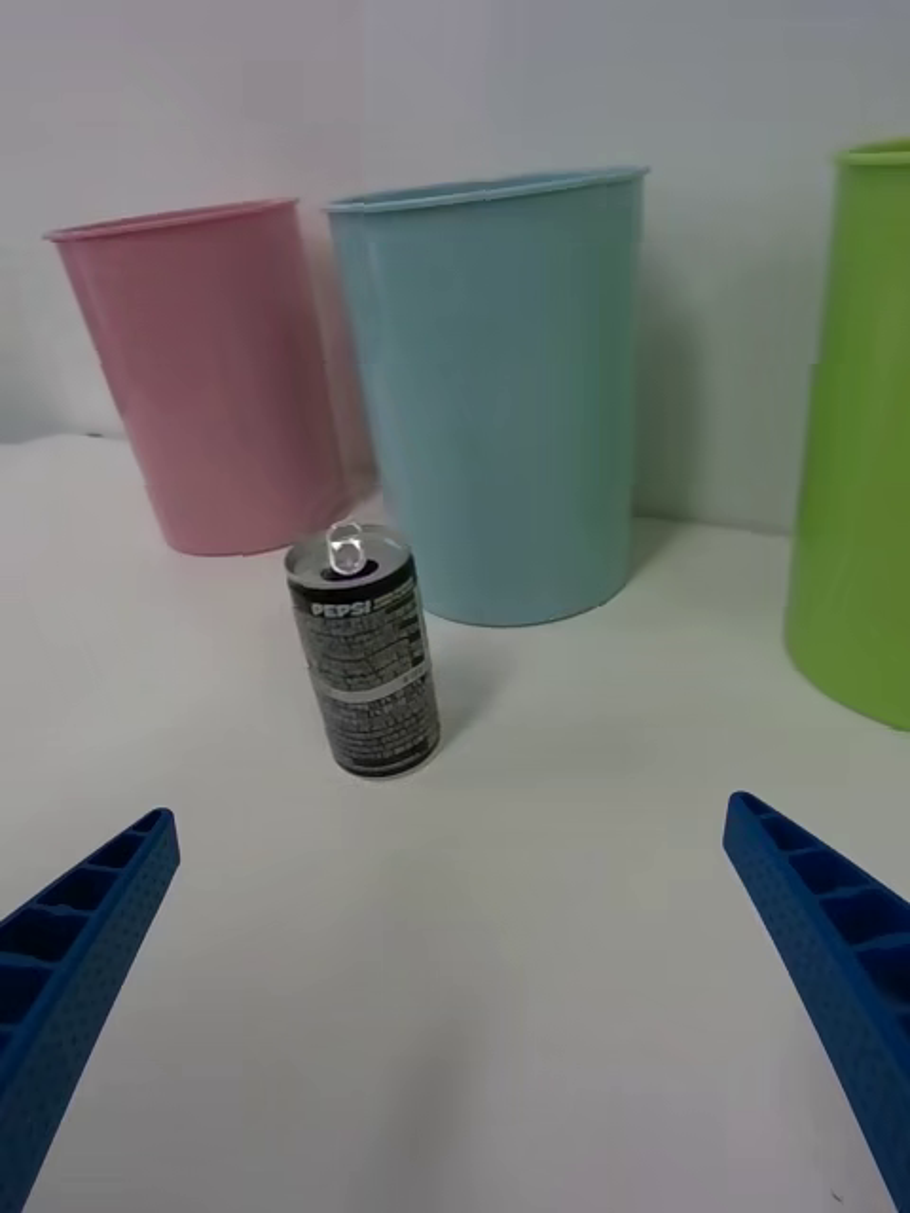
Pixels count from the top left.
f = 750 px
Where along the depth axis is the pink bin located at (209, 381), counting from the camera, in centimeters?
Its depth is about 48.2 cm.
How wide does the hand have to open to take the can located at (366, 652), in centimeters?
5.1 cm wide.
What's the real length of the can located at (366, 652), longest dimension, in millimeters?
Probably 114 mm.
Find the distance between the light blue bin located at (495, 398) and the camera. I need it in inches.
14.2 in from the camera.
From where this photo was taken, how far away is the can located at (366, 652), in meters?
The can located at (366, 652) sits about 0.299 m away.
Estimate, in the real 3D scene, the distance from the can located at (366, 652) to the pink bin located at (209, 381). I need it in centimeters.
Around 27.5 cm.
